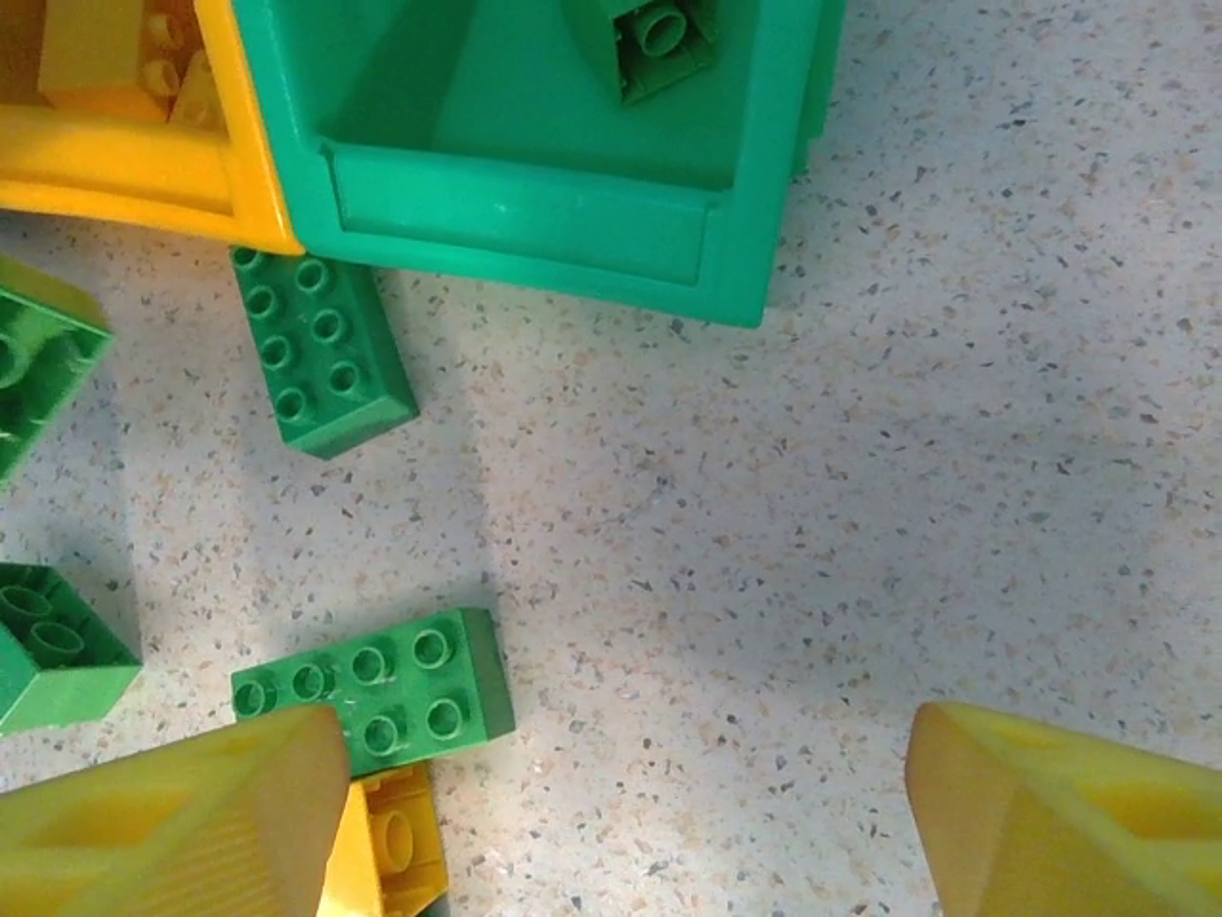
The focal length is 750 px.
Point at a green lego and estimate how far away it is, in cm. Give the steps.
Location: (333, 367)
Edge pixels: (295, 258), (357, 443)
Size in pixels = sqrt((357 - 295)**2 + (443 - 258)**2) = 195 px
Actual size ~ 5.3 cm
Distance = focal length * actual size / size in pixels = 750 * 5.3 / 195 = 20.4 cm
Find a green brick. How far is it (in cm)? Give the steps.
Location: (417, 692)
Edge pixels: (356, 641), (392, 766)
Size in pixels = sqrt((392 - 356)**2 + (766 - 641)**2) = 130 px
Actual size ~ 3.0 cm
Distance = focal length * actual size / size in pixels = 750 * 3.0 / 130 = 17.3 cm
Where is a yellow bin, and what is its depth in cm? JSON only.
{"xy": [193, 172], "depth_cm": 19.2}
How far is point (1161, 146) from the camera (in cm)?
18.3
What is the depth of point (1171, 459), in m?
0.17
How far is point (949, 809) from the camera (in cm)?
8.3
